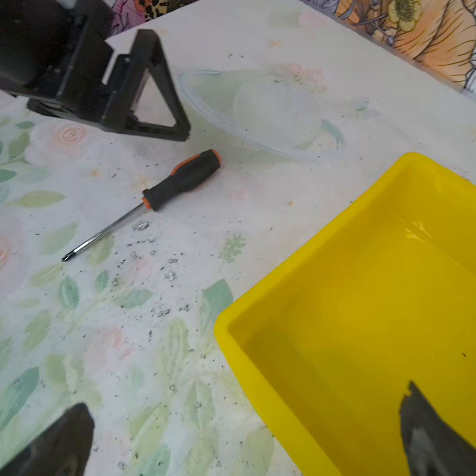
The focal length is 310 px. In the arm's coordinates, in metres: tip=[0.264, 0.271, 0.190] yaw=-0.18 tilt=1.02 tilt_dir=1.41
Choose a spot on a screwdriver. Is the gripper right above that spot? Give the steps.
Screwdriver: at (191, 172)
Going straight down, the gripper lands at: (252, 434)
Gap right in the image ≈ -0.064 m
Gap up in the image ≈ 0.234 m
Image right, in the arm's axes = (cos(yaw), sin(yaw)) = (cos(-0.18), sin(-0.18)) = (0.984, -0.179)
Image up, in the arm's axes = (-sin(yaw), cos(yaw)) = (0.179, 0.984)
Move = gap right · image right + gap up · image up = -0.064 · (0.984, -0.179) + 0.234 · (0.179, 0.984) = (-0.021, 0.242) m
Target = tip + move = (0.264, 0.271) + (-0.021, 0.242) = (0.243, 0.513) m
Distance to move = √((-0.021)² + 0.242²) = 0.243 m
Lined up (within 0.02 m)? 0.243 ≥ 0.02, so no
